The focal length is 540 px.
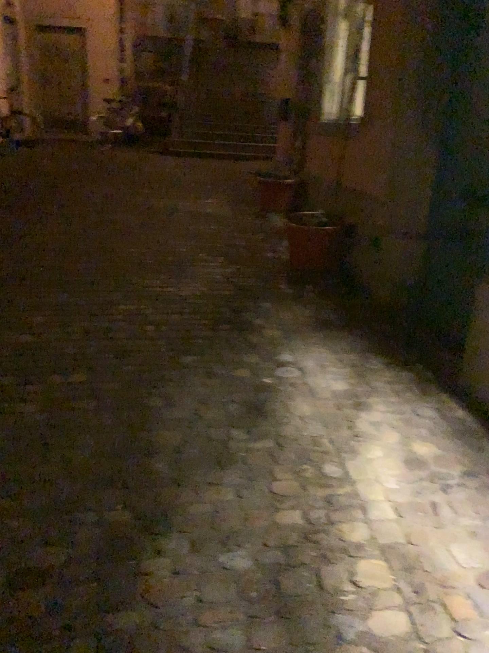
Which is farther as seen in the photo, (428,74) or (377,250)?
(377,250)

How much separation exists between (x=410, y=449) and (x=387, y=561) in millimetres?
608

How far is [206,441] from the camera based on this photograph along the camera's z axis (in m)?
2.20

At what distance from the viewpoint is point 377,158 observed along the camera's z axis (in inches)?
148

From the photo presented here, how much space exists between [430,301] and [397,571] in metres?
1.94

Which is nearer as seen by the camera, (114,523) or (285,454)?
(114,523)

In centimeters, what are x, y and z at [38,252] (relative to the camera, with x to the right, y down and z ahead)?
(-169, -55, 444)

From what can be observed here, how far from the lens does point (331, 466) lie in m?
2.06

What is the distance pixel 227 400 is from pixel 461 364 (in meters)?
1.27

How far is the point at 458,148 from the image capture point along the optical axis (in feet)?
9.77

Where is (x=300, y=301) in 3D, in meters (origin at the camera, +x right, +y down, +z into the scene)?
(0.39, -0.12, 3.67)

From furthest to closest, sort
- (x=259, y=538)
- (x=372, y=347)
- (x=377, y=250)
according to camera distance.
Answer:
(x=377, y=250) > (x=372, y=347) > (x=259, y=538)

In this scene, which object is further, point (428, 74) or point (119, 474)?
point (428, 74)

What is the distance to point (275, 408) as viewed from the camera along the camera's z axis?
2.44 m

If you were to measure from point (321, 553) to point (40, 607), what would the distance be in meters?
0.82

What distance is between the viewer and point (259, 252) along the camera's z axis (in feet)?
15.3

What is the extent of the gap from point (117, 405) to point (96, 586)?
0.96 meters

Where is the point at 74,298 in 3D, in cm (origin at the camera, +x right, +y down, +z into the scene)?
(-112, -14, 358)

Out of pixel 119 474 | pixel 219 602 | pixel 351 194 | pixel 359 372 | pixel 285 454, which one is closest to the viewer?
pixel 219 602

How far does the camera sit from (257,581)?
1573 mm

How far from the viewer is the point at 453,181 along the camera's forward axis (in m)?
3.16

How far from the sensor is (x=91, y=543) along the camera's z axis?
1.70 m

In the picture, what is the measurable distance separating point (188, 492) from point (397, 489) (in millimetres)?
749
